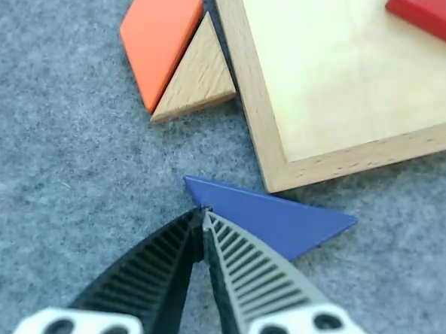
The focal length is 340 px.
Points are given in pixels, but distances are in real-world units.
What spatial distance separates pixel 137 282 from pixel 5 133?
92mm

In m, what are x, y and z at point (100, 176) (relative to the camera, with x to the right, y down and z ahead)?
(-0.048, 0.004, 0.134)

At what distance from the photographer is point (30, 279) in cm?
13.1

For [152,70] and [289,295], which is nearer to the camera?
[289,295]

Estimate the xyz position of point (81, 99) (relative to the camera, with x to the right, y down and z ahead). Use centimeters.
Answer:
(-5.7, -2.7, 13.7)

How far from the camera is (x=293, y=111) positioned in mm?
132

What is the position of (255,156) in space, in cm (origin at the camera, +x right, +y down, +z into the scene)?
(1.3, -0.4, 13.3)

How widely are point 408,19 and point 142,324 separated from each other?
5.44 inches

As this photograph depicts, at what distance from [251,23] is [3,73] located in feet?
0.338

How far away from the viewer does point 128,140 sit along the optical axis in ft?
0.442

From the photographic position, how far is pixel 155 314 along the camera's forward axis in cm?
8.0

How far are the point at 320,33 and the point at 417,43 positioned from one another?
37 millimetres

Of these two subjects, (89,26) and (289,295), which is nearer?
(289,295)

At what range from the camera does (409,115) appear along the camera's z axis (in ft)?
0.427

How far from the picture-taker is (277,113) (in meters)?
0.132

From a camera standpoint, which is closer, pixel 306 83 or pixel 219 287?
pixel 219 287

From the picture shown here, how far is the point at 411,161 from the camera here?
0.131m

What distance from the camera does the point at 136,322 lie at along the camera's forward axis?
7.4 cm

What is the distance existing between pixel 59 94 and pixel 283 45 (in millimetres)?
92

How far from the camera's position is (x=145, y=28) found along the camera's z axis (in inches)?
5.09

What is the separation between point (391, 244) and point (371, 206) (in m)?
0.016
